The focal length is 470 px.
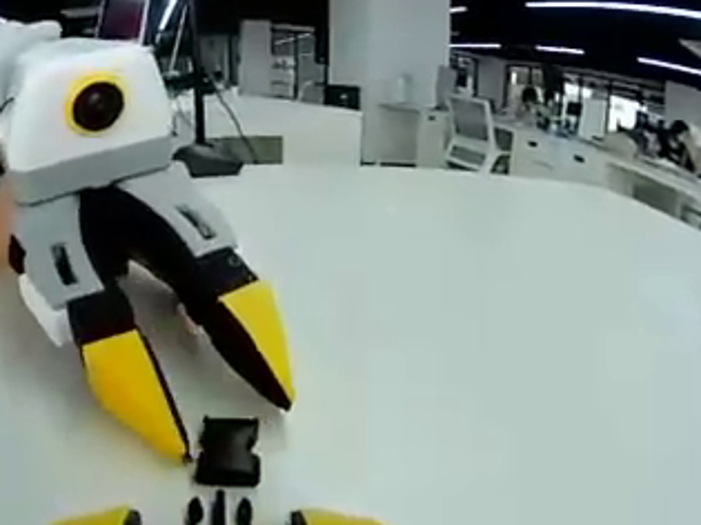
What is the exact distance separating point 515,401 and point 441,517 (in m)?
0.081

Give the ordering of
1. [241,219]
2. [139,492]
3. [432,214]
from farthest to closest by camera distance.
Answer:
1. [432,214]
2. [241,219]
3. [139,492]

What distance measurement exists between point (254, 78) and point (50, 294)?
20.091ft

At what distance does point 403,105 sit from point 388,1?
1.208 meters

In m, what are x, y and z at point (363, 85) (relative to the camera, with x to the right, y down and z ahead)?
(0.209, -1.752, 4.507)

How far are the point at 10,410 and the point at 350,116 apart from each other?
87.89 inches

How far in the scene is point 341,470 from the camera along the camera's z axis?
5.89 inches

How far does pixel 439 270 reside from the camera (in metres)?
0.338

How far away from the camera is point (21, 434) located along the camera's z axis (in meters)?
0.132

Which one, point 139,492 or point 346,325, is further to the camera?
point 346,325

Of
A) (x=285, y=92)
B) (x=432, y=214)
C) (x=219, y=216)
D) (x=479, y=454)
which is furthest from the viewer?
(x=285, y=92)

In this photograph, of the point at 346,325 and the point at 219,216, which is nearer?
the point at 219,216

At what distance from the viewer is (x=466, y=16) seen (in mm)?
5577

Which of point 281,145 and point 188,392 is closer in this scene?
point 188,392

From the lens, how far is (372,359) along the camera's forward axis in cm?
21.8

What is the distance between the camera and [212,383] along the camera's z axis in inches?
7.21

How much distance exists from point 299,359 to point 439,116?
12.429ft

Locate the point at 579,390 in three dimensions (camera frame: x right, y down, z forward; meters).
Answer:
(0.121, 0.059, 0.215)

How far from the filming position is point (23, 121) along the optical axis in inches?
5.72

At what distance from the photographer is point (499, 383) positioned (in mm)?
213

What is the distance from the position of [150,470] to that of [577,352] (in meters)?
0.232

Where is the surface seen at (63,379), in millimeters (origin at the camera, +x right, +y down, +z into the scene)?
(-119, 48, 167)

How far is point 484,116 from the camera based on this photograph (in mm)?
3126
